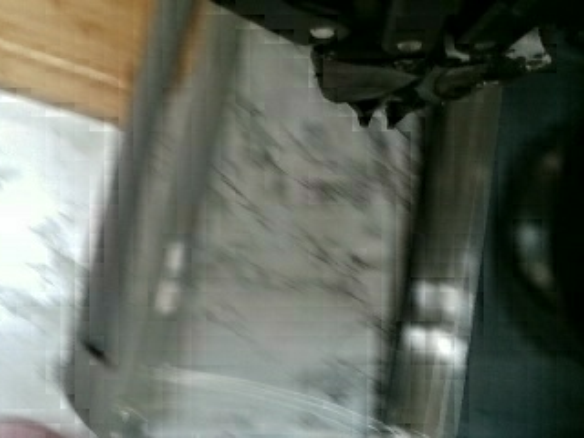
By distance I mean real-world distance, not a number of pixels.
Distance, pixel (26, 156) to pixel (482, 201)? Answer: As the crow flies, pixel (26, 156) to pixel (482, 201) is 250mm.
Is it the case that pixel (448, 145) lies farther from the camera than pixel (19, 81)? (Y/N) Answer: Y
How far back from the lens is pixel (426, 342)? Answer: Relative to the camera, pixel (426, 342) sits at a depth of 316mm.
